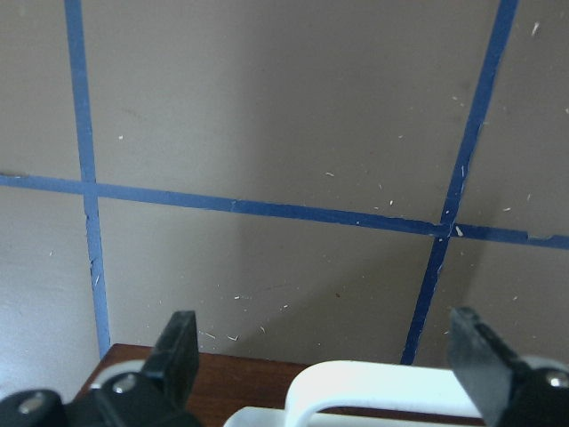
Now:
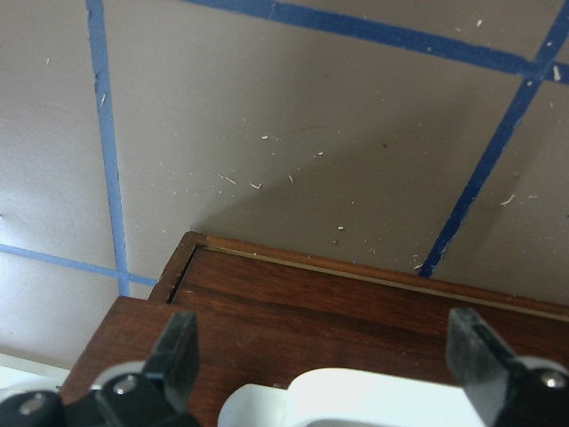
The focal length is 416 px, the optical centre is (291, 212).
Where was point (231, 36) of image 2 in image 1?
[202, 225]
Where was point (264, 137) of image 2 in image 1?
[236, 297]
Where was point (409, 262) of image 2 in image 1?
hidden
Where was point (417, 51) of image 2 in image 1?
[349, 224]
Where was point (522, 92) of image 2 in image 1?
[437, 246]
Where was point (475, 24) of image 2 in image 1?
[388, 203]
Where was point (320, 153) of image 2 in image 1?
[285, 306]
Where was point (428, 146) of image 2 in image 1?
[372, 293]
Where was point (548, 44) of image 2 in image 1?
[447, 212]
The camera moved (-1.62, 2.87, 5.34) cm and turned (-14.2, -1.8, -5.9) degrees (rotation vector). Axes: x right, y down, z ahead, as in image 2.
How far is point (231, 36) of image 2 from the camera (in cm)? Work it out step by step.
Same point in image 1: (202, 225)
Lens distortion: small
Corrected for the turn = (202, 225) rotated by (14.2, 1.8, 5.9) degrees = (218, 112)
Shift in y = 112 − 36 = 76 px
Pixels from centre = 112 − 212 = -100 px
Depth = (focal length × move down − pixels from centre × move ahead) / shift = (416 × 2.87 − (-100) × 5.34) / 76 = (1193.92 − (-534)) / 76 = 1727.92 / 76 = 22.7 cm
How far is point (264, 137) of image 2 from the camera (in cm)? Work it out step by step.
Same point in image 1: (236, 297)
Lens distortion: small
Corrected for the turn = (236, 297) rotated by (14.2, 1.8, 5.9) degrees = (247, 188)
Shift in y = 188 − 137 = 51 px
Pixels from centre = 188 − 212 = -24 px
Depth = (focal length × move down − pixels from centre × move ahead) / shift = (416 × 2.87 − (-24) × 5.34) / 51 = (1193.92 − (-128.16)) / 51 = 1322.08 / 51 = 25.9 cm
